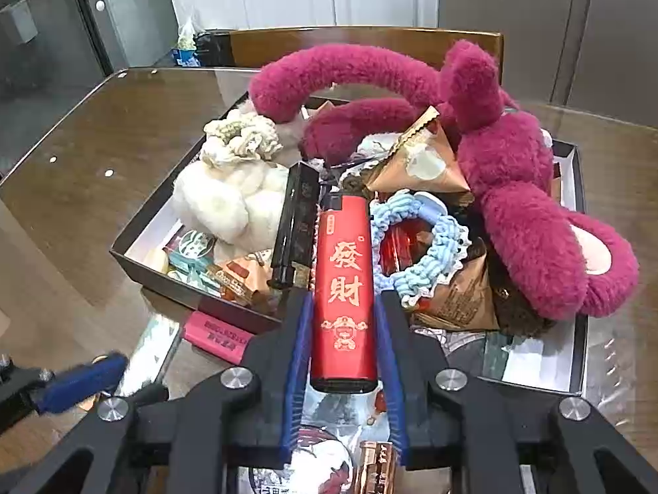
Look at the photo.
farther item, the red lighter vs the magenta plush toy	the magenta plush toy
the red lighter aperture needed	1.8 centimeters
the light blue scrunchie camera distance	19.8 centimeters
